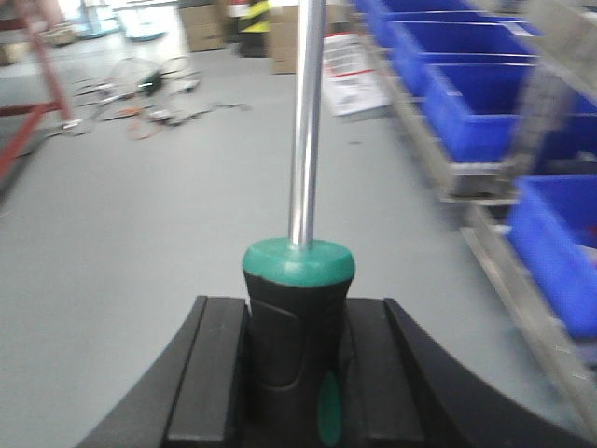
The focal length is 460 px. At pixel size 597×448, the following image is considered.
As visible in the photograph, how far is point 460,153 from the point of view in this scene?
4.488 feet

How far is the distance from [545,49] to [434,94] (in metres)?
0.678

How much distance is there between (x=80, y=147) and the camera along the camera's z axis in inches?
91.97

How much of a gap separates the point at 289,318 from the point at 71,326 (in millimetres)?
1612

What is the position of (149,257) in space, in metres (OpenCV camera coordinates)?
(-0.542, 0.179, 1.707)

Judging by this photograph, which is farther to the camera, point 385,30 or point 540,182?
point 385,30

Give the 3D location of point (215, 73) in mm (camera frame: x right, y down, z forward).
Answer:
(-507, -849, 2903)

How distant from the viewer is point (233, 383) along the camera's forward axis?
8.5cm

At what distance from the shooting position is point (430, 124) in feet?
5.046

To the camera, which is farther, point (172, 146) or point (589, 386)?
point (172, 146)

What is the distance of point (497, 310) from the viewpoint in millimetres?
1420

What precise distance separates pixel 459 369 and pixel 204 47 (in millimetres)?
3319

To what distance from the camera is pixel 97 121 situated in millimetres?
2530

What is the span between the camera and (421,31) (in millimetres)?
1898

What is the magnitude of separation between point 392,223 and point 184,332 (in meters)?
1.688

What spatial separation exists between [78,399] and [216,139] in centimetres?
134.4

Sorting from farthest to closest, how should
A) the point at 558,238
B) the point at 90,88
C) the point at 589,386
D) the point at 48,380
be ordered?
the point at 90,88 → the point at 48,380 → the point at 558,238 → the point at 589,386

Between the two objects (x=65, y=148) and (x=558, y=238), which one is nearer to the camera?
(x=558, y=238)

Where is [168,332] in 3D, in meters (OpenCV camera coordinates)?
(-0.400, 0.386, 1.443)

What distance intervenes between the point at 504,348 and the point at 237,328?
141.0cm

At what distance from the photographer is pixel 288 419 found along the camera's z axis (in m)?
0.103

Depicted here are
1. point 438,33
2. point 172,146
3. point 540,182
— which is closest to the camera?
point 540,182

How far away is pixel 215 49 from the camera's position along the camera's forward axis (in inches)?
124.06
